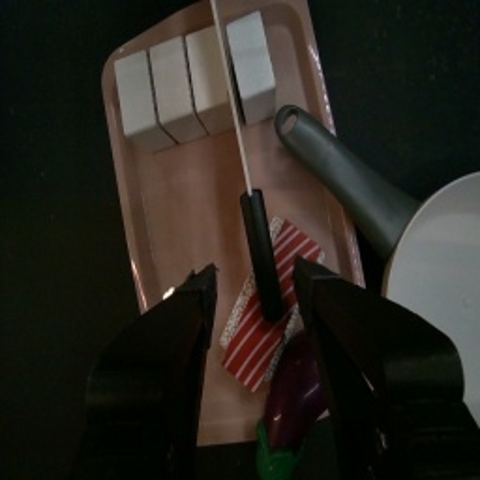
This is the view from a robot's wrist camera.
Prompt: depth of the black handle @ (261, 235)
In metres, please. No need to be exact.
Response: Estimated at 0.15 metres.

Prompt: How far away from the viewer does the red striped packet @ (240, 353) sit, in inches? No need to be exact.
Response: I'd say 7 inches.

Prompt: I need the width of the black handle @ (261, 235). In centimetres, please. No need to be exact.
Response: I'd estimate 1 centimetre.

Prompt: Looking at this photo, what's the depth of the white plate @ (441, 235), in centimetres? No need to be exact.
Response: Close to 18 centimetres.

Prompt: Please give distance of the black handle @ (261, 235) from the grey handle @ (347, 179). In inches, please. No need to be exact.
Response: I get 2 inches.

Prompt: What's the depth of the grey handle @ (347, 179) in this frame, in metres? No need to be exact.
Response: I'd say 0.17 metres.

